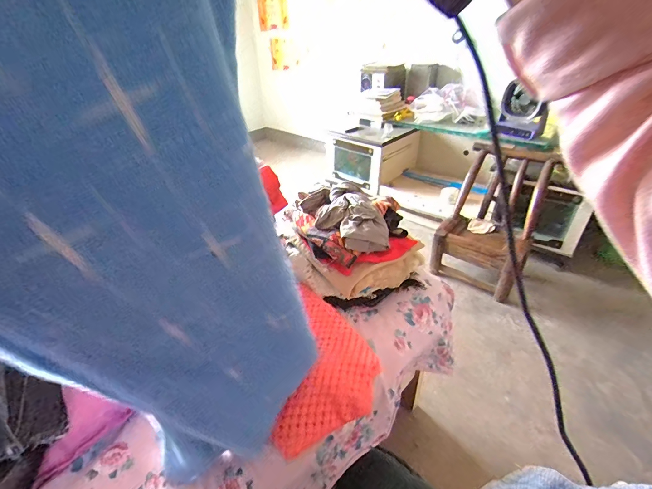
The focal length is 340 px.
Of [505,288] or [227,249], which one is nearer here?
[227,249]

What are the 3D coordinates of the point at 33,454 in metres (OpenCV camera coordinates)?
(-0.363, 0.260, 0.420)

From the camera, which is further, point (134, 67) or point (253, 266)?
point (253, 266)

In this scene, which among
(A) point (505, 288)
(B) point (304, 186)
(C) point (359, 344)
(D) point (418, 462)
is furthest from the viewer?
(B) point (304, 186)

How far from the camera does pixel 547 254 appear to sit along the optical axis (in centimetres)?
161.2

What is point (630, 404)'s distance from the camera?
3.407 feet

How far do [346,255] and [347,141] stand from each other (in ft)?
5.295

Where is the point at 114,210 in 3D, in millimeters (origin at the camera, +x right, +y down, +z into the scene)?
(-111, -18, 177)

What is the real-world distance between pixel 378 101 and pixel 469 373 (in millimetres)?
1334

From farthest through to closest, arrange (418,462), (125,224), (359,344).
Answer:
(418,462), (359,344), (125,224)

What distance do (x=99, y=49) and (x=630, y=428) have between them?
4.703 ft

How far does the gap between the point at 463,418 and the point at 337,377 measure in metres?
0.728

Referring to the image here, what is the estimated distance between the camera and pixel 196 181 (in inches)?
7.34

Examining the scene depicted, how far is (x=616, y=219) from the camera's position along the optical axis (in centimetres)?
17.7

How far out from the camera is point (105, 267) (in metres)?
0.188

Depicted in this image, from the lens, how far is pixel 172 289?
0.220 metres

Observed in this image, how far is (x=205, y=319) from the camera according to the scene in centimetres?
24.5

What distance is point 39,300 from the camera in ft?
0.587

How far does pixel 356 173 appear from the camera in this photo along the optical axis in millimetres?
2168

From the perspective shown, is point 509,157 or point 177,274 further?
point 509,157

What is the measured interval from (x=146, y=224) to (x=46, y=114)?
6.5cm

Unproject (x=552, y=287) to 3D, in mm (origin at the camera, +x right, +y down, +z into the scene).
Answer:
(1036, 198, 1547)

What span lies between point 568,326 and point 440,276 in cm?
51.3
